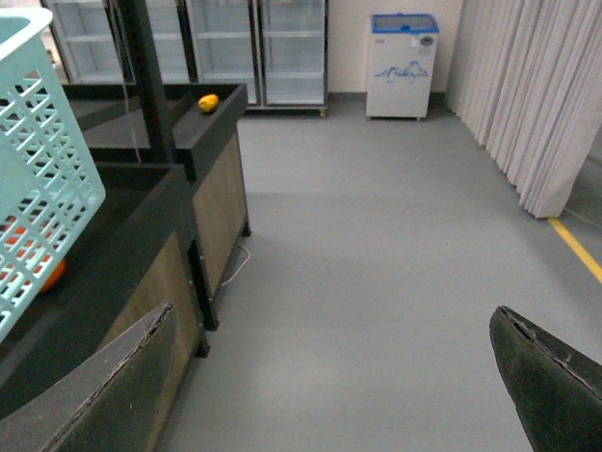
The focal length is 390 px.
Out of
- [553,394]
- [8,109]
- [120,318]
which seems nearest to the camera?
[553,394]

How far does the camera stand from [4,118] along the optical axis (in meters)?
0.324

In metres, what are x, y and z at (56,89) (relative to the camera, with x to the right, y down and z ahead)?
(-0.237, -0.133, 0.371)

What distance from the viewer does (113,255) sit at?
55.9 centimetres

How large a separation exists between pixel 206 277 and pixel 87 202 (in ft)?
2.029

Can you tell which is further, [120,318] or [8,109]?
[120,318]

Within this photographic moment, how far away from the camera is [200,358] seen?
1052 millimetres

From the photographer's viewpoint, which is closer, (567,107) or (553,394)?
(553,394)

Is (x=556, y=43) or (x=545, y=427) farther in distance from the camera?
(x=556, y=43)

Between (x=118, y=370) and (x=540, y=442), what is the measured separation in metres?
0.089

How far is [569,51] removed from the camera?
1469 mm

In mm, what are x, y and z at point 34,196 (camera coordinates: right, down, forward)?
(-268, -30, 383)

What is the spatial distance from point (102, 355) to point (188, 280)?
3.143 feet

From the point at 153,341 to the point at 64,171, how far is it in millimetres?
389

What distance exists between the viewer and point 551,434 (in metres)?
0.078

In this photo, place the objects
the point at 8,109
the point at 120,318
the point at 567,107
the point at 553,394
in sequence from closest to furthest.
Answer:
the point at 553,394 → the point at 8,109 → the point at 120,318 → the point at 567,107

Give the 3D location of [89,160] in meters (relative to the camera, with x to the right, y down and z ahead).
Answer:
(-0.240, -0.074, 0.432)

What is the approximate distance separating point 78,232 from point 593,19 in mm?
1687

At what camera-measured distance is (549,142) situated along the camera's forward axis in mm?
1565

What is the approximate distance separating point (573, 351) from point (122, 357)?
0.093m

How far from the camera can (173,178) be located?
0.846 metres

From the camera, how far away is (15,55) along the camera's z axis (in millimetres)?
326

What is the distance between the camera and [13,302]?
38.8cm
